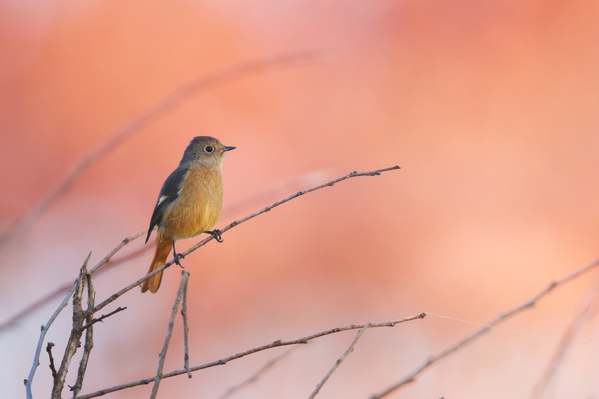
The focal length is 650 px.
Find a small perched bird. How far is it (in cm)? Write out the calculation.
Pixel: (188, 202)
Opposite edges: (144, 292), (216, 140)
Size in pixels = sqrt((216 - 144)**2 + (292 - 140)**2) = 168 px
Real size ~ 13.6 cm
Depth = focal length * real size / size in pixels = 650 * 13.6 / 168 = 52.6 cm
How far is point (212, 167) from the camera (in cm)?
54.5
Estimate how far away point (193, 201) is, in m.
0.510
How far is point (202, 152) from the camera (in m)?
0.551
